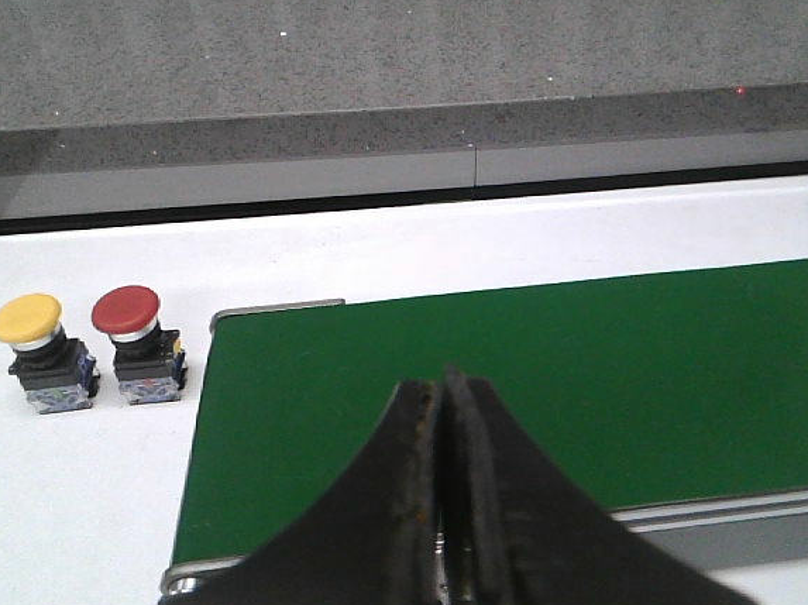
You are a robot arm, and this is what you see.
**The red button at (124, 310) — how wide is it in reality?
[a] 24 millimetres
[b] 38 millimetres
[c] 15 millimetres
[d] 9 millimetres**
b

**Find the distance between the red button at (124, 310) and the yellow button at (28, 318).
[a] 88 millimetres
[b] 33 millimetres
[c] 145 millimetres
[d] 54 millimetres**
d

